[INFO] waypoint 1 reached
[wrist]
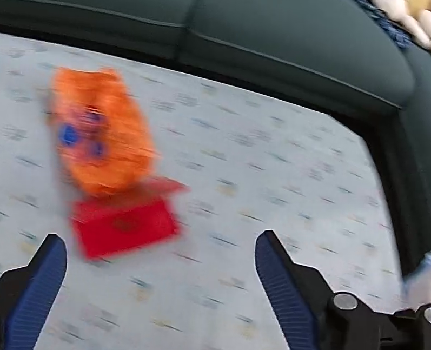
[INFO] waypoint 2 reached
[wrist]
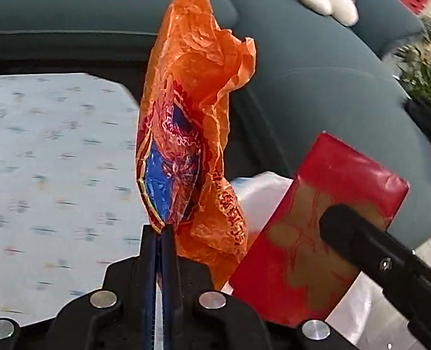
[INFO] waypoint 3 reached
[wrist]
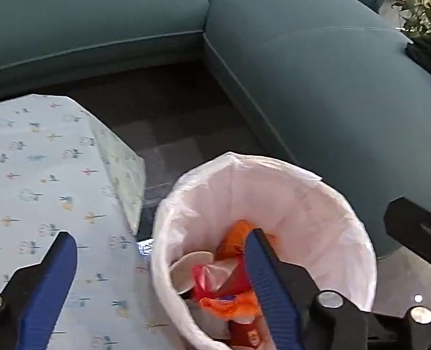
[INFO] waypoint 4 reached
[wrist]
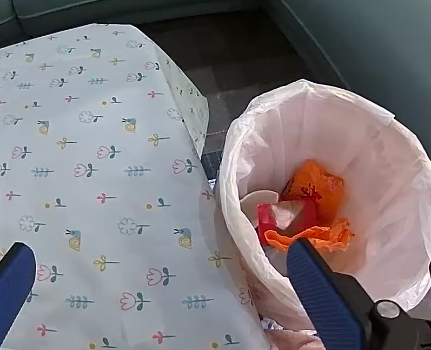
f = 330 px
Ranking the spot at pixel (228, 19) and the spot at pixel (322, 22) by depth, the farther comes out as the spot at pixel (228, 19).
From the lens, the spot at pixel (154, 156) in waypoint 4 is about 319 millimeters away.
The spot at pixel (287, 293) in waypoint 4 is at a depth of 239 millimeters.
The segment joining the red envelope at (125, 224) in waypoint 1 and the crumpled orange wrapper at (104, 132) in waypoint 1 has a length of 91 millimeters.
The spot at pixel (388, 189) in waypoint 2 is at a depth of 145 millimeters.
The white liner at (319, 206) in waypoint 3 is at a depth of 414 millimeters.
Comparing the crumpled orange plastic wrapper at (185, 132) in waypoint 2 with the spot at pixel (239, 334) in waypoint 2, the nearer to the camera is the spot at pixel (239, 334) in waypoint 2.
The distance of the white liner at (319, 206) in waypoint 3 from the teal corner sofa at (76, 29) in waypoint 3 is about 674 millimeters.
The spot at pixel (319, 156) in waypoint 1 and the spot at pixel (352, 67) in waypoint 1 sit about 506 millimeters from each other.
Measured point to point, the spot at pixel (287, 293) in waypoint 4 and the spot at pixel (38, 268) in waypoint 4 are 207 millimeters apart.
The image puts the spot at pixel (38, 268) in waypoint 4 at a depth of 251 millimeters.
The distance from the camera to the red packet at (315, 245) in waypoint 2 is 149 millimeters.
